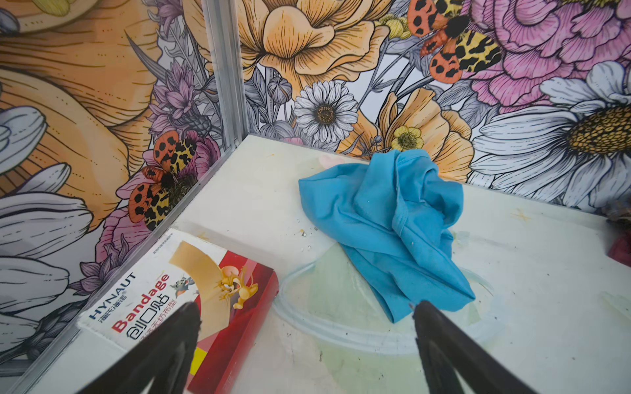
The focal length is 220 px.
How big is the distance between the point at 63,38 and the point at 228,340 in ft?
0.934

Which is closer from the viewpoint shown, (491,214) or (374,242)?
(374,242)

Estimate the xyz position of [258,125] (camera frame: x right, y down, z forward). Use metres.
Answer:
(-0.112, -0.137, 0.503)

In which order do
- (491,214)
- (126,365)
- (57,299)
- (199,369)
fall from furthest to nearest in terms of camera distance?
(491,214) → (57,299) → (199,369) → (126,365)

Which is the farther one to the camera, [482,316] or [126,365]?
[482,316]

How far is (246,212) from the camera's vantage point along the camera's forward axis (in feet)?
1.084

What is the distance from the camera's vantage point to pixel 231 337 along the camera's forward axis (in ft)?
0.601

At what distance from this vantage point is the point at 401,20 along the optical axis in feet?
1.074

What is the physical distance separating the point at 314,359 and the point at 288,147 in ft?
1.112

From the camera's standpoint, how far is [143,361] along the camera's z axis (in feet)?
0.209

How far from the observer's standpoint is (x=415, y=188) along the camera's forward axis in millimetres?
280

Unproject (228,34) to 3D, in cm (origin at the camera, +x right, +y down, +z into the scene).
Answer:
(-13.7, -25.1, 38.2)

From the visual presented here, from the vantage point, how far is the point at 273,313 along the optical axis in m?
0.238

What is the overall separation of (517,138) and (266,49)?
1.515ft

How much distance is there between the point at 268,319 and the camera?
0.234 meters

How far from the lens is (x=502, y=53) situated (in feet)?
1.049

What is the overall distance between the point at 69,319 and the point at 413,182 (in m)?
0.435
